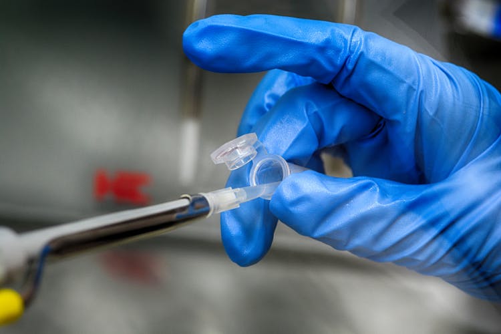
In the real world, how wide is the clear plastic microcentrifuge tube @ (258, 159)?
Answer: 1.2 cm
what length is the open tube cap @ (237, 151)
Answer: 1.4 cm
What's the depth to the open tube cap @ (237, 151)?
Answer: 16.8 cm
